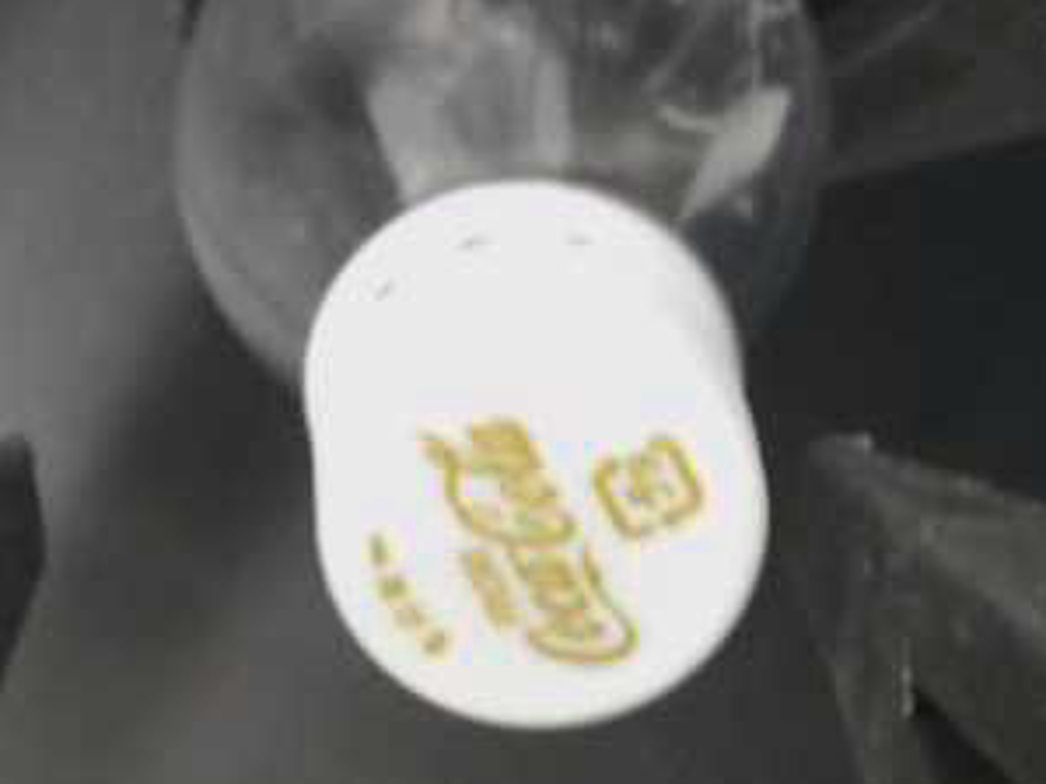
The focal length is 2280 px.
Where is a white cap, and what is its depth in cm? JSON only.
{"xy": [529, 418], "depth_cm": 14.3}
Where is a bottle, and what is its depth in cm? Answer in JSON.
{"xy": [505, 106], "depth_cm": 19.7}
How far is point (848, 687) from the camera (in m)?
0.147
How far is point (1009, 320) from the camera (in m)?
0.334
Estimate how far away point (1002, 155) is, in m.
0.325
